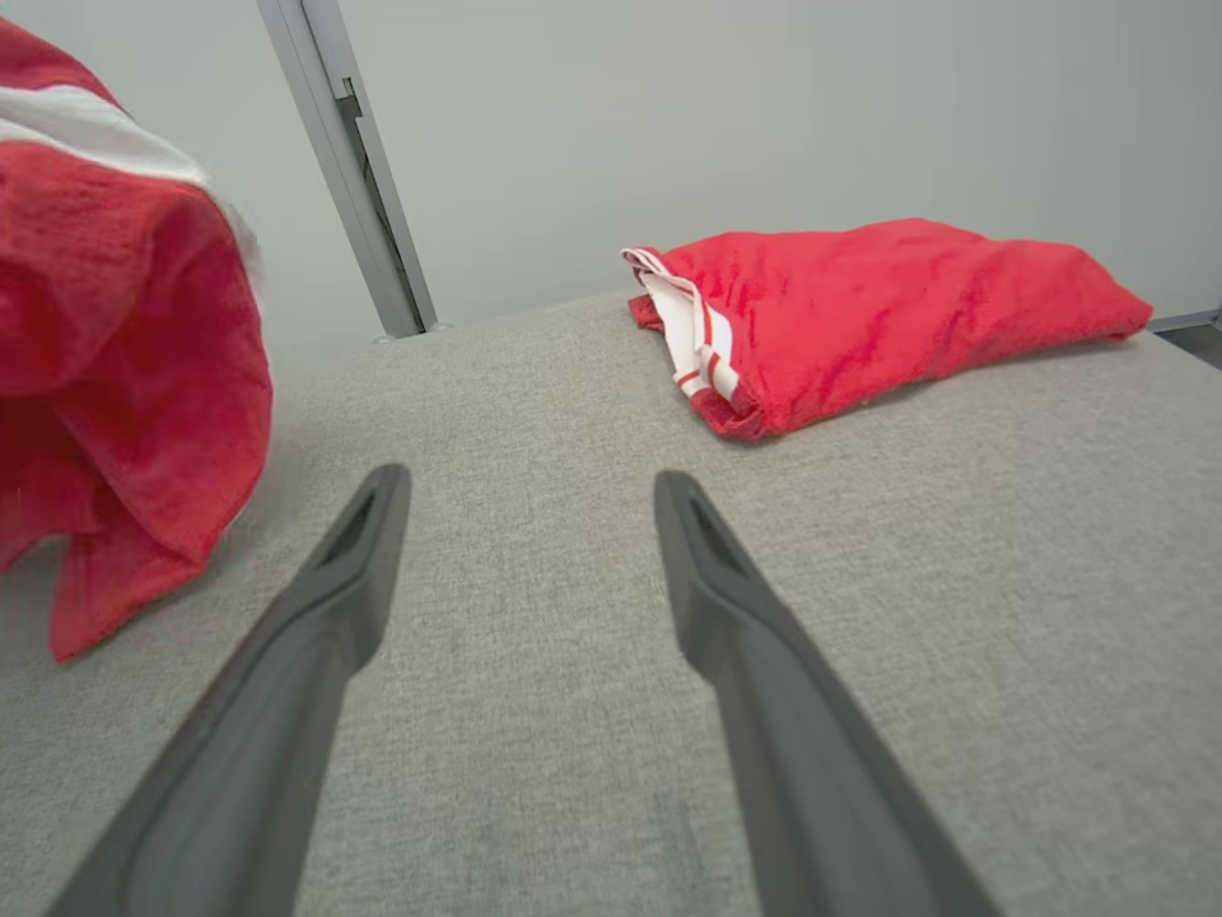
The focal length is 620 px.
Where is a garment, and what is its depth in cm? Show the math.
Pixel: (811, 320)
Opposite edges: (669, 347), (1111, 278)
Size in the image = √((1111 - 669)² + (347 - 278)²) = 447 px
Real size ≈ 20.2 cm
Distance from the camera = focal length × real size / size in the image = 620 × 20.2 / 447 = 28.0 cm
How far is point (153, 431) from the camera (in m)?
0.229
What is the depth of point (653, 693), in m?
0.179
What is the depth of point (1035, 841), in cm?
13.5
